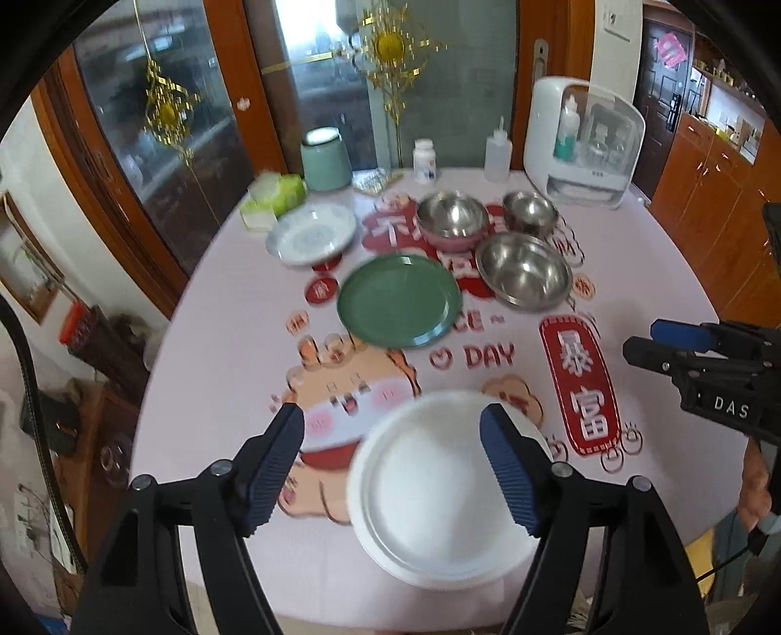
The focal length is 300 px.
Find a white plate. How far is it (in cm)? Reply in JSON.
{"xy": [316, 232], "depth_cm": 55.3}
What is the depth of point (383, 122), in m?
0.615
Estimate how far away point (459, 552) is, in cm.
25.3
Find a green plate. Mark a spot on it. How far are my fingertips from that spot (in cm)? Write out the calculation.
Where the fingertips would meet: at (387, 409), depth: about 13.1 cm
Green plate: at (400, 301), depth: about 43.9 cm
Ahead = object depth - fingertip depth = 43.9 - 13.1 = 30.8 cm
Right of the fingertips: about 1.7 cm
Down from the fingertips: about -7.9 cm
Straight-line distance = sqrt(ahead^2 + right^2 + down^2) = sqrt(30.8^2 + 1.7^2 + (-7.9)^2) = 31.8 cm
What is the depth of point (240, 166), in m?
0.727
